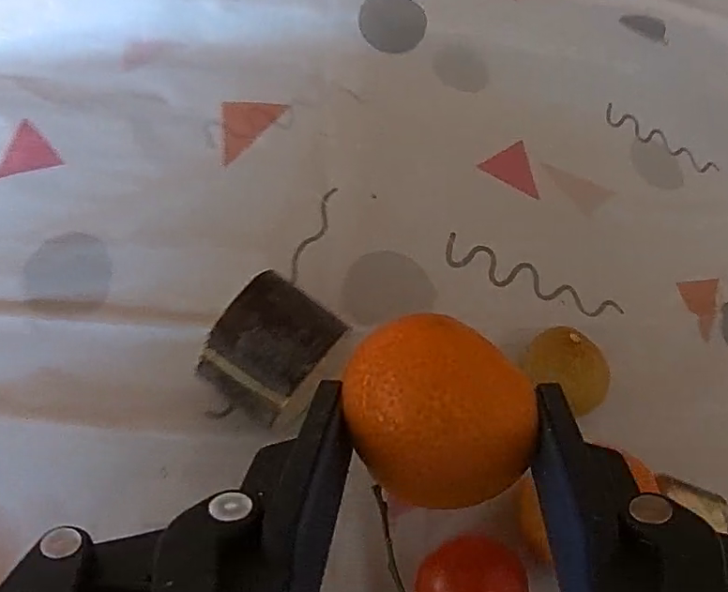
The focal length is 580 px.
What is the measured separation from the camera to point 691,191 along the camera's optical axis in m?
0.23

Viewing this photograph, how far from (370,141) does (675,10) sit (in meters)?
0.19

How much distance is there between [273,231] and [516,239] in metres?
0.09

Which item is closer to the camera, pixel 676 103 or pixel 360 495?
pixel 360 495

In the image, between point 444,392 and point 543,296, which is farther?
point 543,296

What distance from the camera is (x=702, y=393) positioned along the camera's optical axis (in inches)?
7.29

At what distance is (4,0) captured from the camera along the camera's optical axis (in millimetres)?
183

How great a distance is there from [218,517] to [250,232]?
0.12 meters

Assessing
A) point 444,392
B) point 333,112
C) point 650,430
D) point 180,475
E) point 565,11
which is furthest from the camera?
point 565,11

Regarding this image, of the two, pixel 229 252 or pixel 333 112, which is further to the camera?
pixel 333 112

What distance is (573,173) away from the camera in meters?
0.22

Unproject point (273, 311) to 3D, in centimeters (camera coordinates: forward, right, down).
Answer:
(13.9, -2.2, 0.4)

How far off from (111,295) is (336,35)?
14.2 cm

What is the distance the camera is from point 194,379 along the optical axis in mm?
159

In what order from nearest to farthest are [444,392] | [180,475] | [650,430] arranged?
[444,392]
[180,475]
[650,430]

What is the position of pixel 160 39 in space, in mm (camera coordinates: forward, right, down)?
(210, -86, -102)

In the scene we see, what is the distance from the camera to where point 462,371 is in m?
0.10

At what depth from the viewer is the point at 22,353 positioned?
5.89 inches

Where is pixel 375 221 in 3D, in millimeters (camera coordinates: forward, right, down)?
(195, 4, -25)

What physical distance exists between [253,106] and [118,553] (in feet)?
0.56

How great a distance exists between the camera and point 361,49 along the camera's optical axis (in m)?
0.23

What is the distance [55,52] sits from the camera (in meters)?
0.19

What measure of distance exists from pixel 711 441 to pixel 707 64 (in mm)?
209
